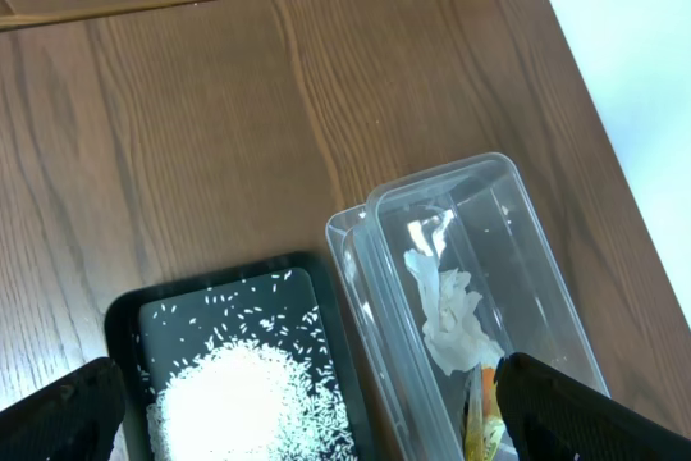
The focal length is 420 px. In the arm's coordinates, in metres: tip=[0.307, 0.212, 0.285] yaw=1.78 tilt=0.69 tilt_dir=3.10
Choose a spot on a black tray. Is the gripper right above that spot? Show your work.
Black tray: pixel (135, 331)
Going straight down, the gripper lands at: (239, 332)
Gap right in the picture ≈ -0.091 m
Gap up in the picture ≈ 0.001 m
Picture right, in the arm's axes = (cos(yaw), sin(yaw)) = (cos(1.78), sin(1.78)) = (-0.208, 0.978)
Picture up, in the arm's axes = (-sin(yaw), cos(yaw)) = (-0.978, -0.208)
Move = gap right × picture right + gap up × picture up = -0.091 × (-0.208, 0.978) + 0.001 × (-0.978, -0.208) = (0.018, -0.089) m
Target = tip + move = (0.307, 0.212) + (0.018, -0.089) = (0.325, 0.123) m
Length of the move = √(0.018² + (-0.089)²) = 0.091 m
Lined up (within 0.02 m)? 0.091 ≥ 0.02, so no
